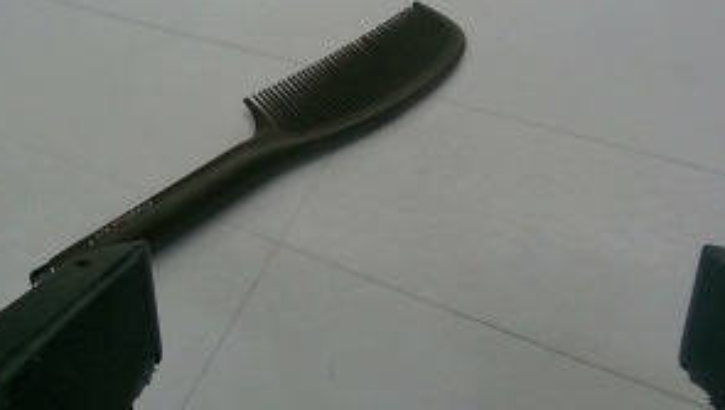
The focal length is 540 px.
Distance from camera: which is greater, point (x=180, y=47) or point (x=428, y=364)? Format: JSON
=> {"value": "point (x=180, y=47)"}
Distance from camera: which is greater, point (x=101, y=310) or point (x=689, y=263)? Format: JSON
=> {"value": "point (x=689, y=263)"}
Distance from camera: which is greater, point (x=667, y=180) or point (x=146, y=195)? Format: JSON
=> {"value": "point (x=146, y=195)"}
